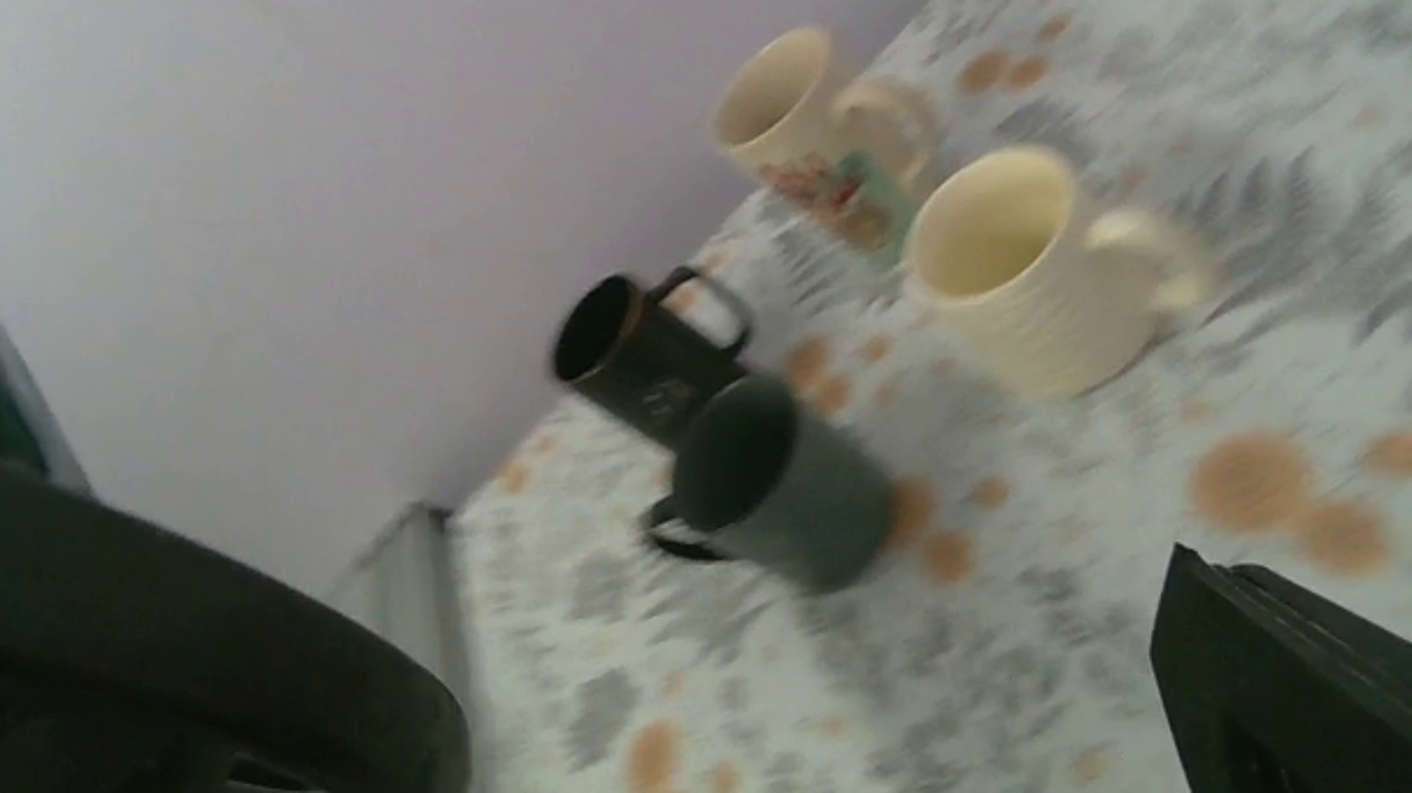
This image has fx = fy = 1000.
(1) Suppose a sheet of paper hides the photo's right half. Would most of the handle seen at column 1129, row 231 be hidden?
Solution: yes
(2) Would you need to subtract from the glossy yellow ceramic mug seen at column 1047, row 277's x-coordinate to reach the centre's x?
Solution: yes
